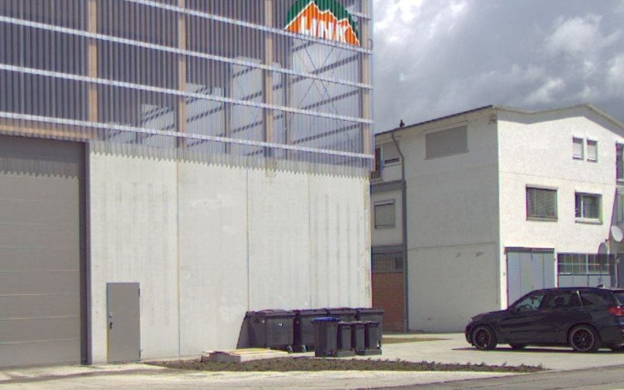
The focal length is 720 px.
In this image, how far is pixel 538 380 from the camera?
39.8ft

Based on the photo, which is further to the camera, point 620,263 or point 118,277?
point 620,263

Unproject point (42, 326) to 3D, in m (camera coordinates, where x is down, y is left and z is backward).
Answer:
(3.36, 7.23, -18.28)

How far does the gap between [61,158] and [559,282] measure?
26.3 metres

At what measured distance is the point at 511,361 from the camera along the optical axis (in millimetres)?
14787

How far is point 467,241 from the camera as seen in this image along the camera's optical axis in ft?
115

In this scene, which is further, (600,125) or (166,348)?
(600,125)

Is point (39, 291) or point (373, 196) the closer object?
point (39, 291)

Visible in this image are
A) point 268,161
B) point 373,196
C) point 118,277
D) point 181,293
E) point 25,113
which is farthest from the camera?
point 373,196

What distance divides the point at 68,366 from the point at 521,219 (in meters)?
23.9

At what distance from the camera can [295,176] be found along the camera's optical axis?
24556mm

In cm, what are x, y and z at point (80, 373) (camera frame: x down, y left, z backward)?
(397, 536, -1588)

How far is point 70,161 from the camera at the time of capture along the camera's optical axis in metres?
19.4

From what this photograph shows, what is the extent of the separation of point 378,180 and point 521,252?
7860mm

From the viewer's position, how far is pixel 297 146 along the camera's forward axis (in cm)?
2455

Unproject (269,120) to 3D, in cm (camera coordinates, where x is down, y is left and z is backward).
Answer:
(-233, 148, -2398)

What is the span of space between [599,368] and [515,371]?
1.72 m

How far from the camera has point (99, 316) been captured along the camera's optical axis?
62.8ft

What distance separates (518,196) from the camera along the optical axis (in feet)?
116

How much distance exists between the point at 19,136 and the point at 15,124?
466mm

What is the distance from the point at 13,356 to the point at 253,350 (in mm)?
6673

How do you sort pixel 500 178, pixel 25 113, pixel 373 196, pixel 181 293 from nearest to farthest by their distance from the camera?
1. pixel 25 113
2. pixel 181 293
3. pixel 500 178
4. pixel 373 196

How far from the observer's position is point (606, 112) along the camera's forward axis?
135 feet
